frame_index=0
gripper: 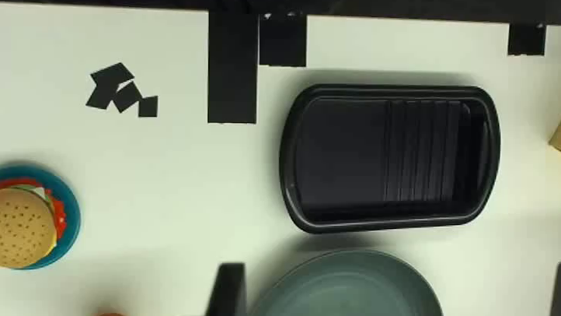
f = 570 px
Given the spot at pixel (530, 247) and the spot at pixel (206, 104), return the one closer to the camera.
the spot at pixel (206, 104)
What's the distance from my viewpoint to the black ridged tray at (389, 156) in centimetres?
around 62.2 cm
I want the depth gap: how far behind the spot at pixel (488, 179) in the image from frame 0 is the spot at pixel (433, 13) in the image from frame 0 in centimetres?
around 82.5 cm
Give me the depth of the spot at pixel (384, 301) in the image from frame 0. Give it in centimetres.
around 63.8 cm
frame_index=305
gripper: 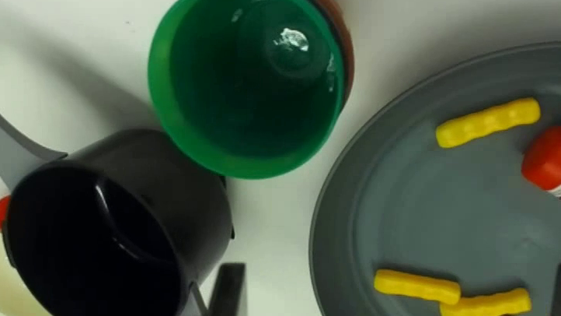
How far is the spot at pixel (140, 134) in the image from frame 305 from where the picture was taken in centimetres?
around 35.7 cm
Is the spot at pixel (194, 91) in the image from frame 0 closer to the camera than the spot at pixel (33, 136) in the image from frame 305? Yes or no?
no
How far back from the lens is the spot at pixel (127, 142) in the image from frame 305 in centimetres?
around 34.0 cm
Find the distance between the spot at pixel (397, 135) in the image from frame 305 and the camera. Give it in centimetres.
around 32.0 cm
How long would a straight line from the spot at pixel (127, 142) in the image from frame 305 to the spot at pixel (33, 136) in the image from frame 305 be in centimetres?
around 10.1 cm
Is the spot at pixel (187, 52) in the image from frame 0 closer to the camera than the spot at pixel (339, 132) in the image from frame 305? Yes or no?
no
